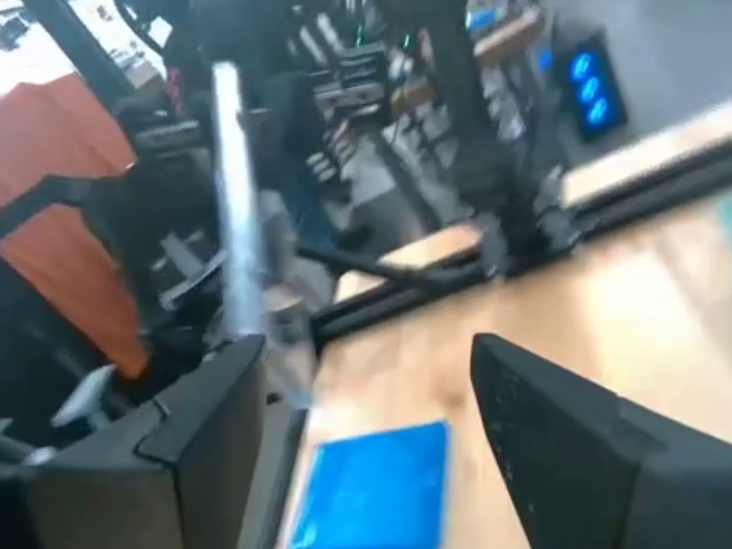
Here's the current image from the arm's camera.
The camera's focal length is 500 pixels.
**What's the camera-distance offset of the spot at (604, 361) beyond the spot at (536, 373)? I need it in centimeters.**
Roughly 43.7 centimetres.

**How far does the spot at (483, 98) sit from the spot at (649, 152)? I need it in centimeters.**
Roughly 29.8 centimetres.

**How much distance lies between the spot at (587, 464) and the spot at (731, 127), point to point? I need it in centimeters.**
78.9 centimetres

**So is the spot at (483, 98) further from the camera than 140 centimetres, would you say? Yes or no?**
no

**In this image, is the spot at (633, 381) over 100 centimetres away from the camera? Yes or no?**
no

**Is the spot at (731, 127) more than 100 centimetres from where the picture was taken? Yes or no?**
no

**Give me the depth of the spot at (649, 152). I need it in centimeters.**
The camera is 74.8 centimetres from the spot at (649, 152).

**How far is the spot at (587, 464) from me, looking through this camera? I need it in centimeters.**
That's 7.2 centimetres.

